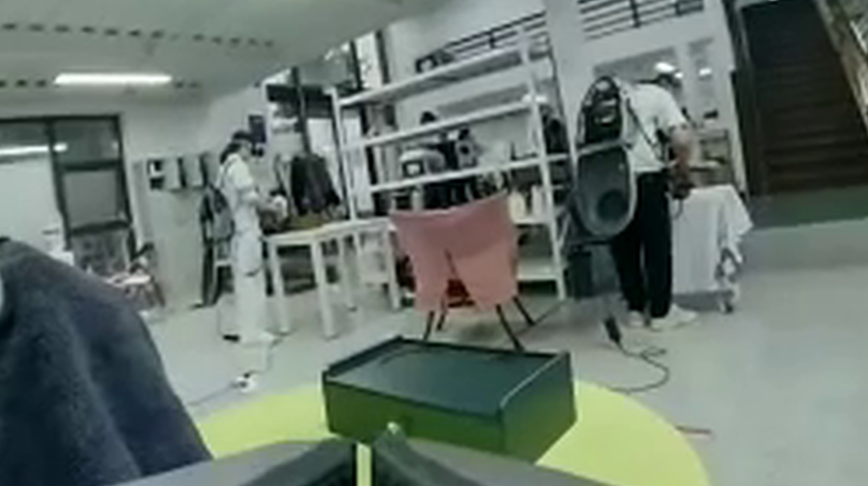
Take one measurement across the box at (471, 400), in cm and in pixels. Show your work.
True size ≈ 27.5 cm
Opposite edges: (322, 387), (573, 410)
Apparent size = √((573 − 322)² + (410 − 387)²) = 252 px
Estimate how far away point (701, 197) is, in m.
2.660
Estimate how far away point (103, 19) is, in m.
4.347
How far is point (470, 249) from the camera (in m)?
2.730
